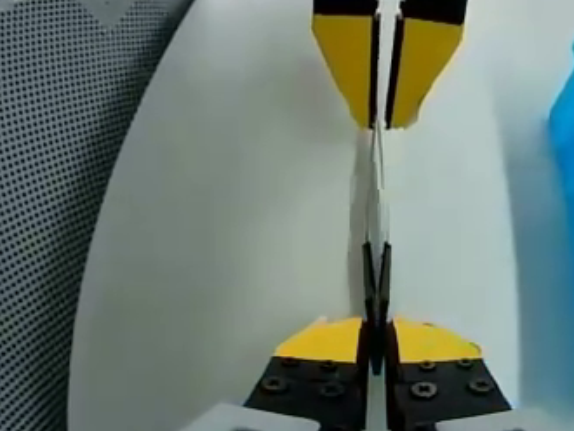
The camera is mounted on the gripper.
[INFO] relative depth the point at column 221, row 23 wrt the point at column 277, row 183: 5 cm
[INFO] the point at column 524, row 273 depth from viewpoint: 12 cm
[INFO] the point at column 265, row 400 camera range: 7 cm
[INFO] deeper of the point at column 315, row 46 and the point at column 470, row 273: the point at column 315, row 46
